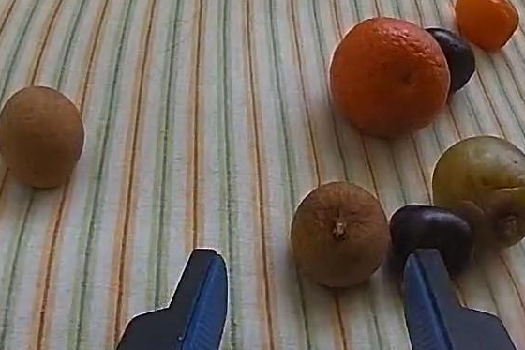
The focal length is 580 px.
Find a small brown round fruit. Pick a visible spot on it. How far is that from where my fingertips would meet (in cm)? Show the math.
Where the fingertips would meet: pixel (314, 267), depth ~ 13.1 cm
Small brown round fruit: pixel (339, 228), depth ~ 13.8 cm
Ahead = object depth - fingertip depth = 13.8 - 13.1 = 0.7 cm
Right of the fingertips ~ 0.6 cm
Down from the fingertips ~ -0.8 cm
Distance = sqrt(ahead**2 + right**2 + down**2) = sqrt(0.7**2 + 0.6**2 + (-0.8)**2) = 1.2 cm
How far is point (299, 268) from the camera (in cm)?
15.0
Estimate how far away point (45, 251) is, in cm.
13.3
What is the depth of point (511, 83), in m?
0.232
